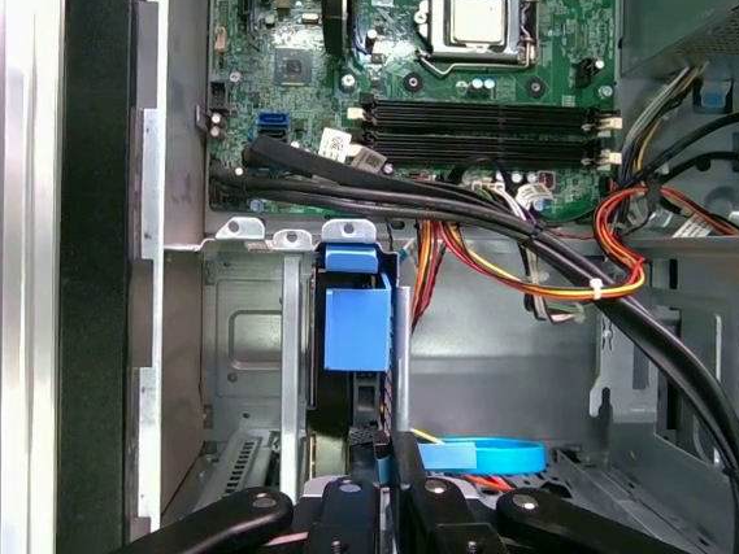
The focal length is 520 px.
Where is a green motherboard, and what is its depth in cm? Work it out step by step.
Location: (269, 57)
Edges: (211, 48), (614, 48)
Size in the image = 614 − 211 = 403 px
Physical size ≈ 24.5 cm
Distance = focal length × physical size / size in the image = 520 × 24.5 / 403 = 31.6 cm
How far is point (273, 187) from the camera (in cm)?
24.4
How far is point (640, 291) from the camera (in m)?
0.29
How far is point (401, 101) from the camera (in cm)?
29.9
